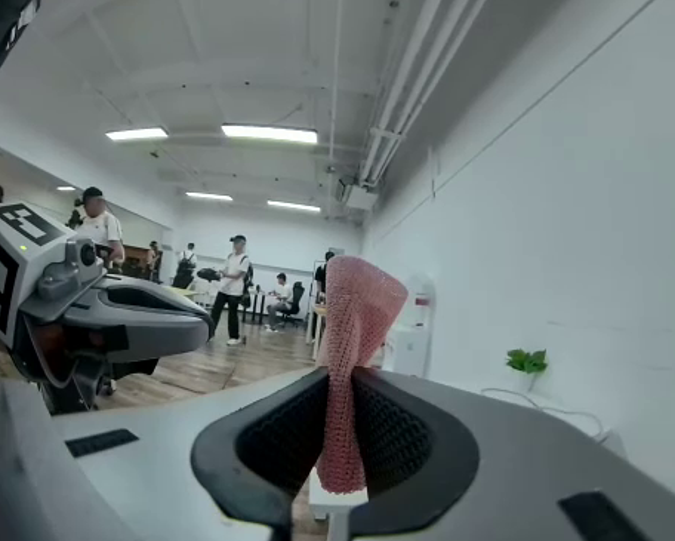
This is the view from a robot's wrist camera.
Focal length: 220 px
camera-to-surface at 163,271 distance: 17.3 ft
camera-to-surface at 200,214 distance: 17.8 ft
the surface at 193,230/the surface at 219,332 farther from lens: The surface at 193,230
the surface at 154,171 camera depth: 14.3 ft
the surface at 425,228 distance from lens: 7.2 ft
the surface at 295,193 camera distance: 17.1 ft
